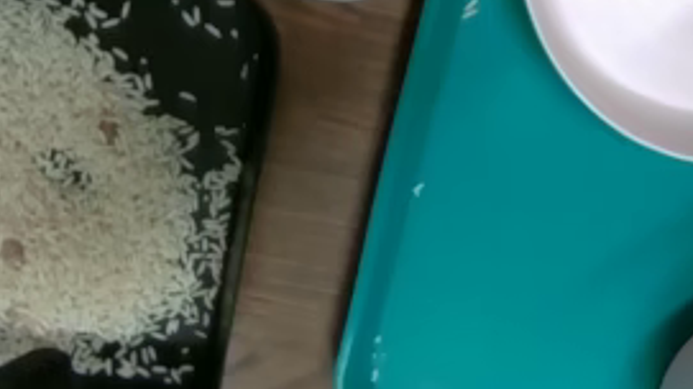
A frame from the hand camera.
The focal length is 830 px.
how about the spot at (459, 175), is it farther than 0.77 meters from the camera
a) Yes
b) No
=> b
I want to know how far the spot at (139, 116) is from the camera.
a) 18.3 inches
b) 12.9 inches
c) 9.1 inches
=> b
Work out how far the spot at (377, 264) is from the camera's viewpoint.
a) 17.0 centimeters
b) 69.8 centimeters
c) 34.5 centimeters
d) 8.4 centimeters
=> c
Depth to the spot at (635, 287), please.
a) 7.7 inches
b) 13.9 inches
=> b
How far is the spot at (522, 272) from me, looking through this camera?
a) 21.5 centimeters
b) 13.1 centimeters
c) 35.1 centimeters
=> c
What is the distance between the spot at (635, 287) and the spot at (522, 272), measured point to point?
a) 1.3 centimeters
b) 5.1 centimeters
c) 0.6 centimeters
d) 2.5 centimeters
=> b
